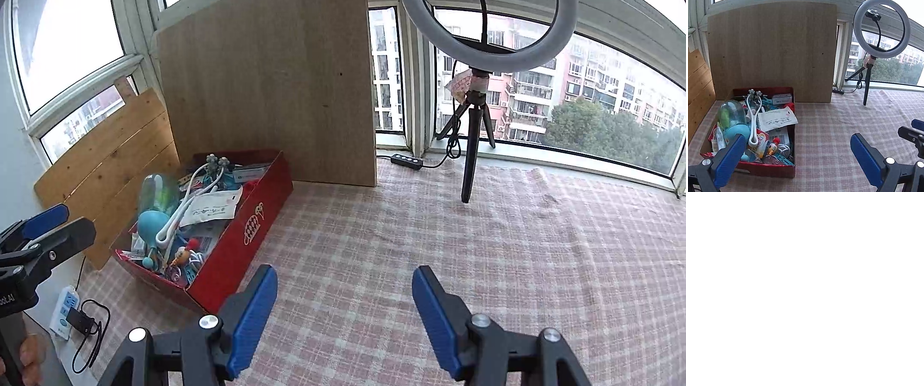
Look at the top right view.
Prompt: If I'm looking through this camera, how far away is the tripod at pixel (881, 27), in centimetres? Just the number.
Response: 43.5

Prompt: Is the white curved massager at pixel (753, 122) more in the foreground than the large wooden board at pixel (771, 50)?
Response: Yes

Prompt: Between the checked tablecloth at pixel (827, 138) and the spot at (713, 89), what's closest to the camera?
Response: checked tablecloth at pixel (827, 138)

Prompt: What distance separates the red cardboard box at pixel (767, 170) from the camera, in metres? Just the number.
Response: 0.243

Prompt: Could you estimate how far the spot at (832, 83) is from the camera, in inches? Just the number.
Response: 20.1

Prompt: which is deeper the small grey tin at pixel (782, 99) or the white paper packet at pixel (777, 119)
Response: small grey tin

